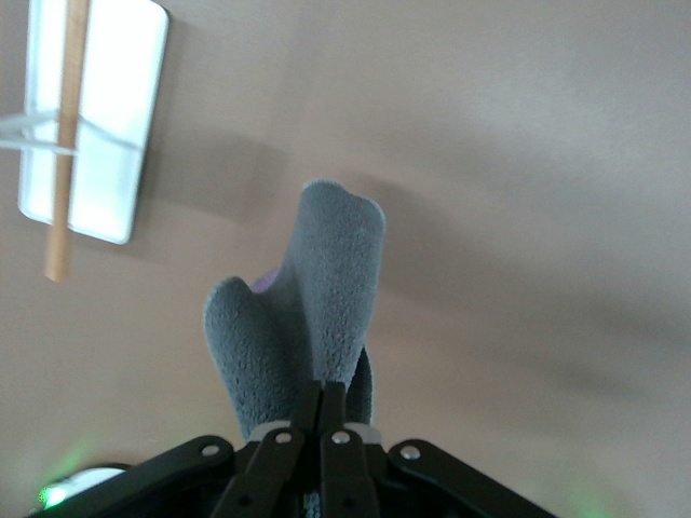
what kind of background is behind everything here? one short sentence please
it's a plain, smooth beige-grey surface with soft shadows across it.
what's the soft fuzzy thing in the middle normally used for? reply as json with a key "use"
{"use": "it looks like a cloth or towel, normally used for wiping or drying things"}
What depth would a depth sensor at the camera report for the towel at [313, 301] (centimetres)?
About 18.5 cm.
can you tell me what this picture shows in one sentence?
a black gripper is at a fuzzy blue-grey piece of fabric in front of a plain beige-grey surface, with a wooden rod and a bright pale panel at the upper left and a green glow near the bottom left.
